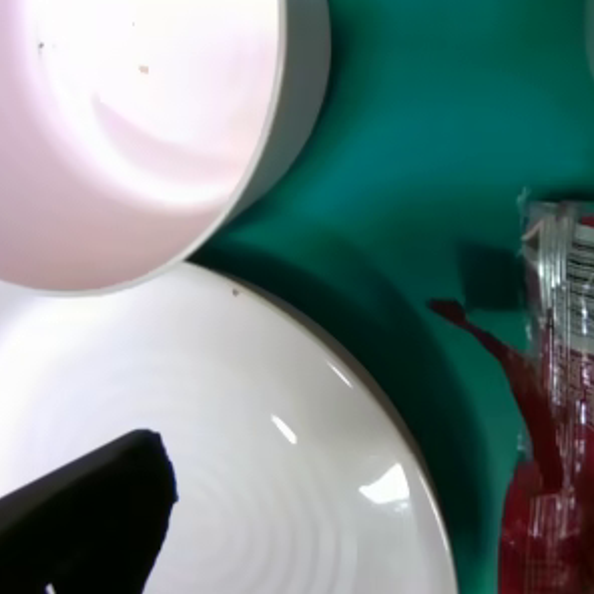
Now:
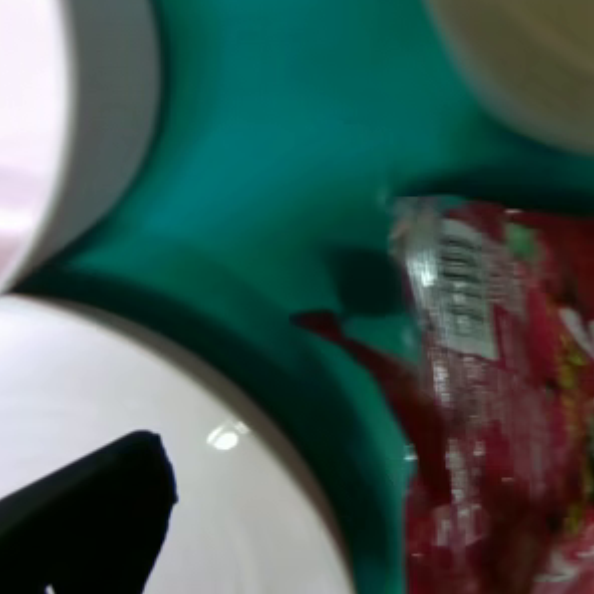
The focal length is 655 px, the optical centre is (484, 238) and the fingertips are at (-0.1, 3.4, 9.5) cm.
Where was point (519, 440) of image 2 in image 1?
out of view
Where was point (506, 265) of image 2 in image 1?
out of view
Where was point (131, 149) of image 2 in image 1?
[301, 138]
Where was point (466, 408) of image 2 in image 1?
[576, 406]
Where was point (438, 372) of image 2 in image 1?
[553, 369]
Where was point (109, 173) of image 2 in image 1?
[285, 158]
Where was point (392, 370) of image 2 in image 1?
[517, 362]
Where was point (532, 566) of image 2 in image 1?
out of view
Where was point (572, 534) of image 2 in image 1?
out of view
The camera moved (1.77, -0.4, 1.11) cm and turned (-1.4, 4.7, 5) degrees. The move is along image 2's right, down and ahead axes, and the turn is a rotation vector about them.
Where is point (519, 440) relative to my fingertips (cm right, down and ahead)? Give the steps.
In image 1: out of view, so can't triangulate
Depth by eye ≈ 15.1 cm
Right of the camera = (x - centre x) · depth / focal length = (519 - 484) · 15.1 / 655 = 0.8 cm
Down from the camera = (y - centre y) · depth / focal length = (440 - 238) · 15.1 / 655 = 4.7 cm
Offset = (right, down, depth) - fingertips = (0.8, 4.7, 15.1) - (-0.1, 3.4, 9.5) = (0.9, 1.3, 5.6) cm
Would the fingertips close on that exact spot? no
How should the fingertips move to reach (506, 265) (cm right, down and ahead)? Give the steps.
In image 1: out of view, so can't triangulate
Depth by eye ≈ 12.7 cm
Right of the camera = (x - centre x) · depth / focal length = (506 - 484) · 12.7 / 655 = 0.4 cm
Down from the camera = (y - centre y) · depth / focal length = (265 - 238) · 12.7 / 655 = 0.5 cm
Offset = (right, down, depth) - fingertips = (0.4, 0.5, 12.7) - (-0.1, 3.4, 9.5) = (0.5, -2.9, 3.2) cm
Would the fingertips close on that exact spot? no
